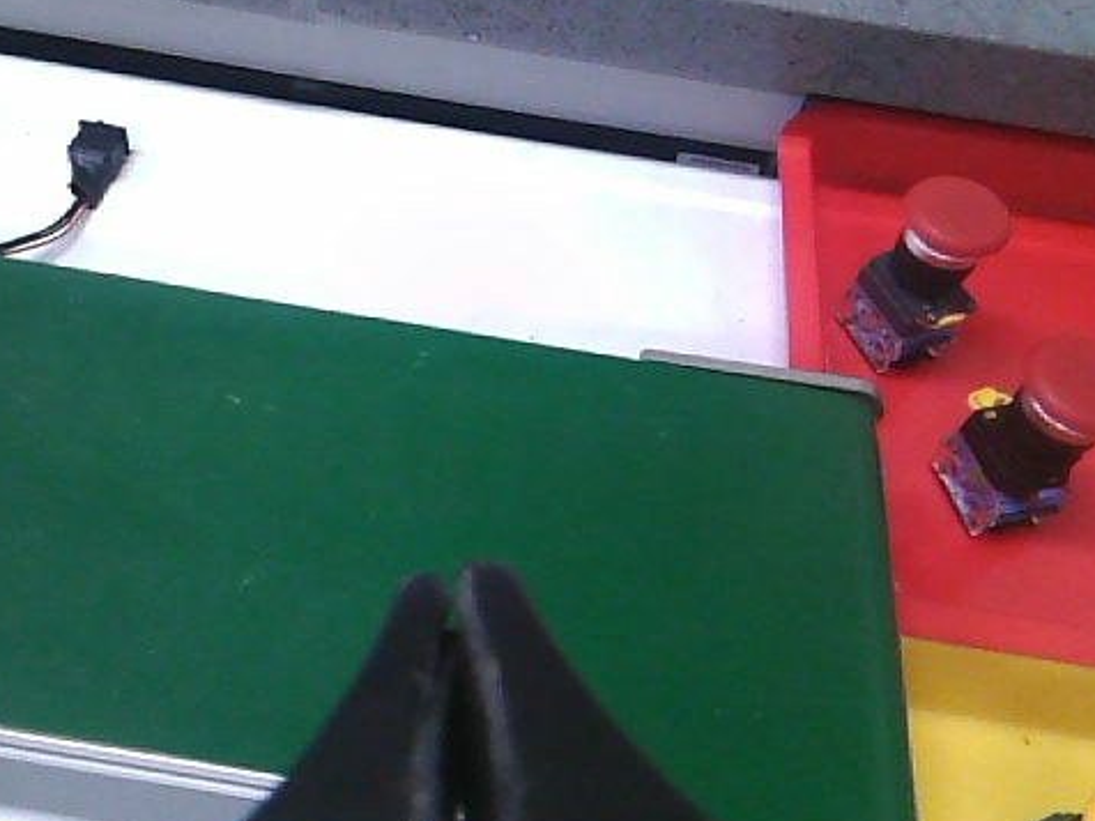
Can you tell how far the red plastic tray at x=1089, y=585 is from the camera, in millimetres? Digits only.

401

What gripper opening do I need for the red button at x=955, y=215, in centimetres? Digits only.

3.5

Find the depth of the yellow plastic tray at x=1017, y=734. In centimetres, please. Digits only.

36.7

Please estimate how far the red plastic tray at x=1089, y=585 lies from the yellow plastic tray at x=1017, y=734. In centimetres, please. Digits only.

6.7

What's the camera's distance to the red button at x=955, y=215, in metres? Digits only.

0.404

